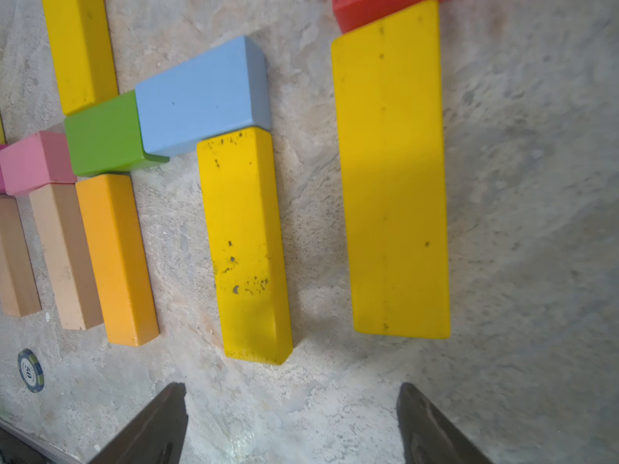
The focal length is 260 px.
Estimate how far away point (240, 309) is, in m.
0.12
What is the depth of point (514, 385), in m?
0.09
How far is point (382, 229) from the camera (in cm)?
8.5
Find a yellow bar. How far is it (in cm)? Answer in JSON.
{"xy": [387, 55], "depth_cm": 7.7}
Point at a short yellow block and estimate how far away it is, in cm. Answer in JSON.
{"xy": [106, 192], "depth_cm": 14.1}
